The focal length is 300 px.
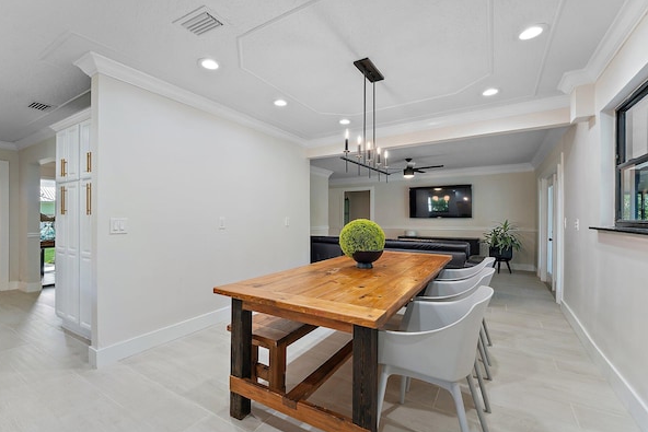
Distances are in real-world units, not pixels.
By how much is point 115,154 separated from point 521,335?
410 centimetres

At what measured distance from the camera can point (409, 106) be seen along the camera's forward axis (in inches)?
134

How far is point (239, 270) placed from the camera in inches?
143

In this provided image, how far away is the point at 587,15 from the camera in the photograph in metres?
1.89

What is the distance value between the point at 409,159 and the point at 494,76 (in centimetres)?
355

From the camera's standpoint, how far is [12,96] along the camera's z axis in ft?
10.00

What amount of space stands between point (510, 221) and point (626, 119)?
5.32 metres

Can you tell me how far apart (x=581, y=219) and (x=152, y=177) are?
13.5 feet

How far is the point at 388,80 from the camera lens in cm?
277

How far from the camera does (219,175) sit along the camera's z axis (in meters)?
3.36

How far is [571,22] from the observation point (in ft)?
6.40

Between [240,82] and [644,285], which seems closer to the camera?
[644,285]

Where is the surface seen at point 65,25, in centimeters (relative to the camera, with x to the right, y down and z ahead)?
(-169, -124, 191)

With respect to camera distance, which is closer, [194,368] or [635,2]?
[635,2]

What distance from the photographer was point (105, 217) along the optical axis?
2377 mm

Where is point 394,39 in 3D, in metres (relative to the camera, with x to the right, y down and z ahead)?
(0.50, -1.25, 2.15)

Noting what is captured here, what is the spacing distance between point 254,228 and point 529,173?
6.51 metres

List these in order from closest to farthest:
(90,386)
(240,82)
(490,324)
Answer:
(90,386), (240,82), (490,324)

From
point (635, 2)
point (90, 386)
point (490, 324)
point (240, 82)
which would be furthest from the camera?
point (490, 324)

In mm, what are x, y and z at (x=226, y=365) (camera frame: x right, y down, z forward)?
(-780, 1187, 2373)

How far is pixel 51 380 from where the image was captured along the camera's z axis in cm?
216

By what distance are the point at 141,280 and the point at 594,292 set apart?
394cm

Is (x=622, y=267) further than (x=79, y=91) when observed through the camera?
No
